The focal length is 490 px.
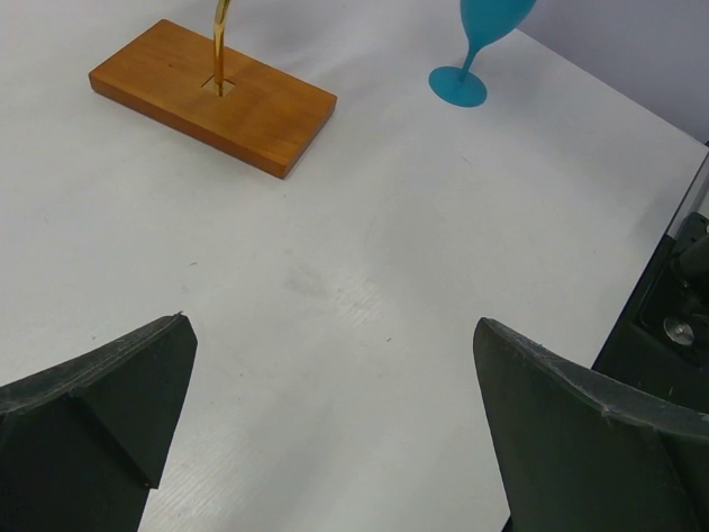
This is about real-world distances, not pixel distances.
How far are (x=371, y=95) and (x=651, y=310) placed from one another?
0.37 meters

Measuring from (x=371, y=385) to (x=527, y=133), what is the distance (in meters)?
0.38

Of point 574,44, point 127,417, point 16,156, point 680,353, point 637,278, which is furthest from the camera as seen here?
point 574,44

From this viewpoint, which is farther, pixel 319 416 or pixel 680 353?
pixel 680 353

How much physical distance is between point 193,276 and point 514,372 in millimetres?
325

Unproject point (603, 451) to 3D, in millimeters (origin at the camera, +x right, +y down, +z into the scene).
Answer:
(37, 28, 72)

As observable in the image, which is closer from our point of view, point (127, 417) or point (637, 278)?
point (127, 417)

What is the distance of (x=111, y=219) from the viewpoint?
15.85 inches

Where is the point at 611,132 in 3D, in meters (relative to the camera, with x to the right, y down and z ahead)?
(0.328, -0.171, 0.624)

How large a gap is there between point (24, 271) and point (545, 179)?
50.8 cm

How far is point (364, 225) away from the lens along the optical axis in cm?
45.5

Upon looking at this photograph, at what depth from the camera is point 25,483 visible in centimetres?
7.3

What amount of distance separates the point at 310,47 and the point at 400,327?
370 mm

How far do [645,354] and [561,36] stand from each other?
1.695ft

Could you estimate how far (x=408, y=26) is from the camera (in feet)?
2.15

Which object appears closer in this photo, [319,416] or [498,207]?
[319,416]

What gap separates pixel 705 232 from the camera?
21.24 inches

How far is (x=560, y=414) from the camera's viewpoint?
87 mm

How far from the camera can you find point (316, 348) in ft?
1.25

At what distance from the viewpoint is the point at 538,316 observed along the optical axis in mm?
443

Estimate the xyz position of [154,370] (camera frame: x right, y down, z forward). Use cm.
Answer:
(-5.0, 2.6, 12.0)

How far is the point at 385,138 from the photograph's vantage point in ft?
1.72

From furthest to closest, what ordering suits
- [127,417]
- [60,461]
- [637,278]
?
1. [637,278]
2. [127,417]
3. [60,461]
